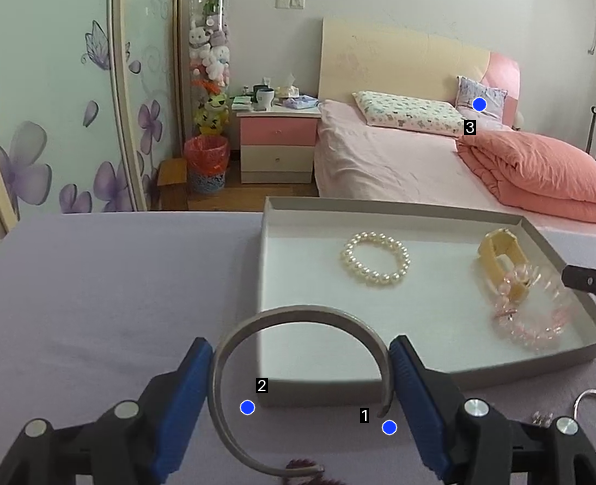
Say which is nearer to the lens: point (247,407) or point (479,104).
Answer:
Point (247,407).
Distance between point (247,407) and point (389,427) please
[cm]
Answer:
9.2 cm.
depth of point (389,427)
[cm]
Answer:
18.5 cm.
